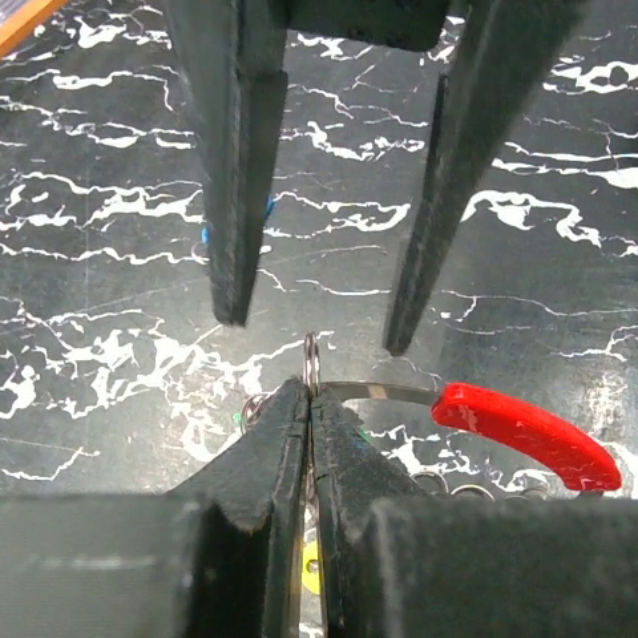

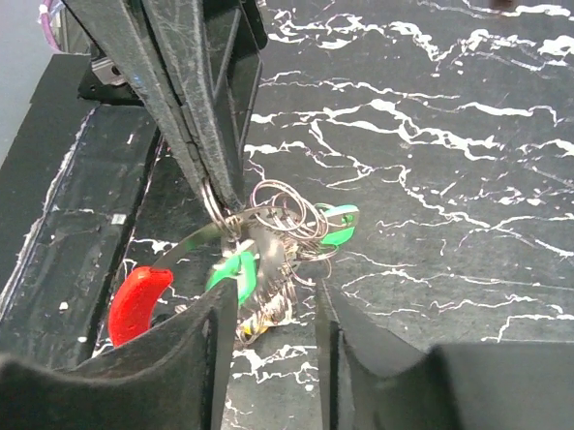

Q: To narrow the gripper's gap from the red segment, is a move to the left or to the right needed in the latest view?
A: left
